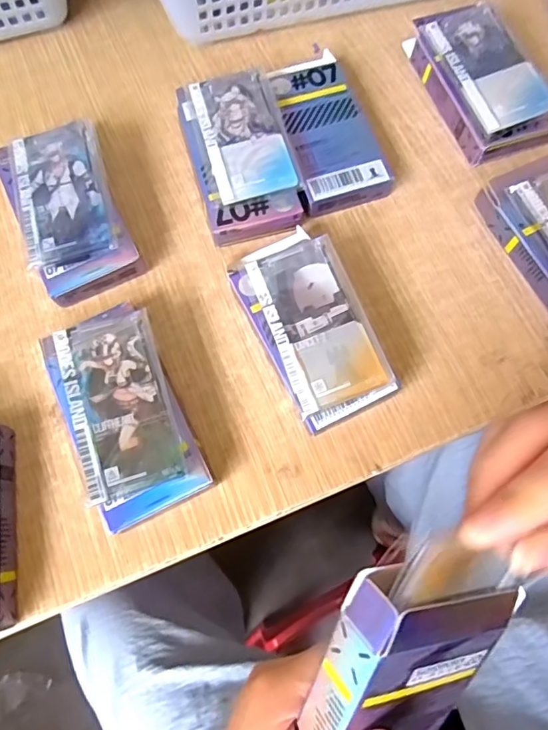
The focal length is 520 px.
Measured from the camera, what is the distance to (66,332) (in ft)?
0.967

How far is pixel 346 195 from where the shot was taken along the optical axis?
1.154 feet

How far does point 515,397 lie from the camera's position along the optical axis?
1.052 feet

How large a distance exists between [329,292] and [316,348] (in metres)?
0.035

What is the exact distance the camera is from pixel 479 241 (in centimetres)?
35.6

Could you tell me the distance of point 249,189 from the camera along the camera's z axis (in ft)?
1.088

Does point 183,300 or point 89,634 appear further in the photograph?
point 89,634

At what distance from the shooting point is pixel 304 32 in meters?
0.422

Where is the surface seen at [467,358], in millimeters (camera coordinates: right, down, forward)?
(123, -4, 329)

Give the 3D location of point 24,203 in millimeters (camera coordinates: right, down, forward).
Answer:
(-158, -103, 329)

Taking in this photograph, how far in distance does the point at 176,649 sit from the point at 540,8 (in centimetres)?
63.5

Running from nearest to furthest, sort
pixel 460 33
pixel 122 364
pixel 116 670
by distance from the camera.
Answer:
pixel 122 364, pixel 460 33, pixel 116 670

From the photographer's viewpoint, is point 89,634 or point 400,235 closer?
point 400,235

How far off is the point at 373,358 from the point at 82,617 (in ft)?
1.308

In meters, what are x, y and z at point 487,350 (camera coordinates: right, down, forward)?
(0.136, -0.009, 0.330)

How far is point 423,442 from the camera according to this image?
1.023 feet

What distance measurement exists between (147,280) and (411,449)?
20.2 cm

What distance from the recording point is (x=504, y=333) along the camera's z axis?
0.334 metres

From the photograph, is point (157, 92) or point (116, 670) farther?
point (116, 670)

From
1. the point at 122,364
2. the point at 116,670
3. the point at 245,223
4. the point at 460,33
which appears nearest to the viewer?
the point at 122,364

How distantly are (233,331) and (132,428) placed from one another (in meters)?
0.092

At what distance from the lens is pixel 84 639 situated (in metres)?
0.483

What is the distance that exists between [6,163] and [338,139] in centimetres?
22.6
